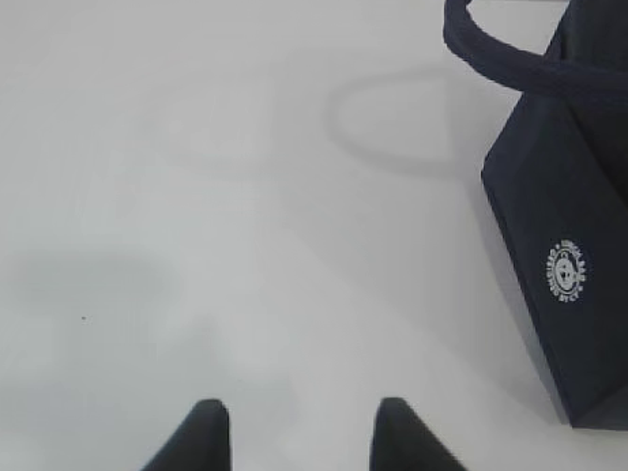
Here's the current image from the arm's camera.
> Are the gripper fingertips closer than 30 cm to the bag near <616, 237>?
Yes
